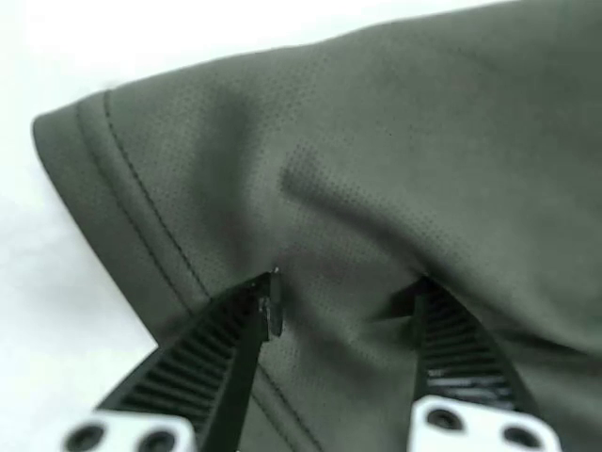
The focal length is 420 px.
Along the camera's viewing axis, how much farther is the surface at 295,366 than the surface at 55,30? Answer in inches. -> 1.0 inches
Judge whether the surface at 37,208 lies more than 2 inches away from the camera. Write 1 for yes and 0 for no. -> 1
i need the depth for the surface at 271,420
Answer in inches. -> 5.4 inches
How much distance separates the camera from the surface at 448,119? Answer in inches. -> 4.3 inches
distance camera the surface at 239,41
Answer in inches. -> 4.3 inches
